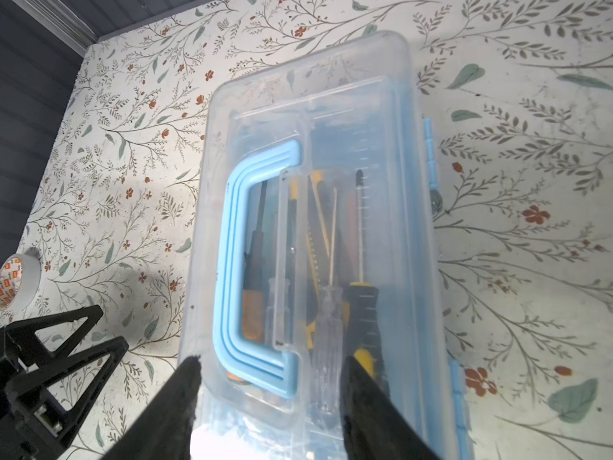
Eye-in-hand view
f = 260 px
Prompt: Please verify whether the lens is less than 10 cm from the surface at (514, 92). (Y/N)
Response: N.

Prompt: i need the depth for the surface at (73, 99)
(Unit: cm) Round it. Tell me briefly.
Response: The surface at (73, 99) lies at roughly 49 cm from the camera.

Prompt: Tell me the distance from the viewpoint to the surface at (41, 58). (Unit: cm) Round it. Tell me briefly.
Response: Looking through the camera, the surface at (41, 58) is about 48 cm away.

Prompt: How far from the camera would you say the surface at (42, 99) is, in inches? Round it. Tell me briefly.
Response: The distance from the camera to the surface at (42, 99) is 19 in.

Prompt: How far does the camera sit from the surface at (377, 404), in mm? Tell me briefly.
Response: In camera coordinates, the surface at (377, 404) has a depth of 73 mm.

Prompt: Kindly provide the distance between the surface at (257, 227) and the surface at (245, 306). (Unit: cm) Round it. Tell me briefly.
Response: The distance of the surface at (257, 227) from the surface at (245, 306) is about 5 cm.

